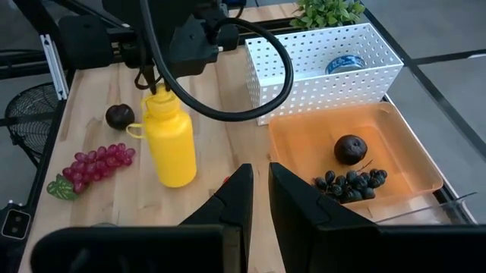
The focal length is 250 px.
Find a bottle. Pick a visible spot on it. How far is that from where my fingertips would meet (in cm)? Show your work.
Where the fingertips would meet: at (265, 177), depth: about 10.9 cm
Bottle: at (165, 125), depth: about 35.7 cm
Ahead = object depth - fingertip depth = 35.7 - 10.9 = 24.8 cm
Right of the fingertips: about -12.0 cm
Down from the fingertips: about -3.2 cm
Total distance = sqrt(ahead^2 + right^2 + down^2) = sqrt(24.8^2 + (-12.0)^2 + (-3.2)^2) = 27.7 cm
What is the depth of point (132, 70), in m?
0.66
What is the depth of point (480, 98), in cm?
168.5
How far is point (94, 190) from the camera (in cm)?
46.8
